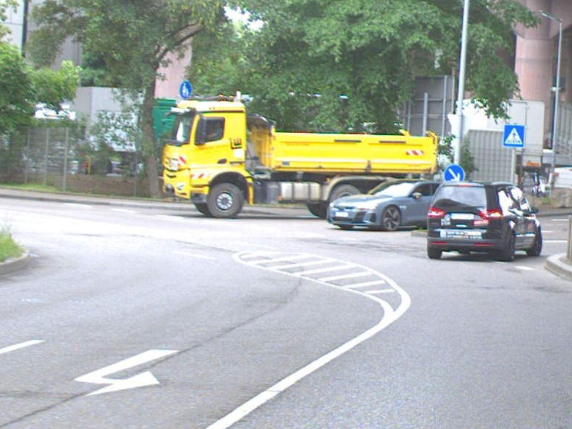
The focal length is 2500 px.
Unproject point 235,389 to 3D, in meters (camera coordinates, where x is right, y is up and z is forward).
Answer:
(-0.37, -1.28, 18.42)

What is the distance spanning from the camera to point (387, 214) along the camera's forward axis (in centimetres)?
6784

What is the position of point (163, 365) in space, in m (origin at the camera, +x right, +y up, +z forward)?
(-1.01, -1.24, 20.68)

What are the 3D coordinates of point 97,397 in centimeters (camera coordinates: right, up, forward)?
(-131, -127, 1754)

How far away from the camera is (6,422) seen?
15.5 meters

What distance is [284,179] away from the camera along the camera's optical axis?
242 feet

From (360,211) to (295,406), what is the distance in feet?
167

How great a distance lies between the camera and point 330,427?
15.8 meters

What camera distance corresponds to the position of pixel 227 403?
1718cm

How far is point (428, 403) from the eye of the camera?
696 inches

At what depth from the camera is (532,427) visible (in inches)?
633

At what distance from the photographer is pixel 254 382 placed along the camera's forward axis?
19.3 meters

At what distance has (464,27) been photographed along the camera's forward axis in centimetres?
7981
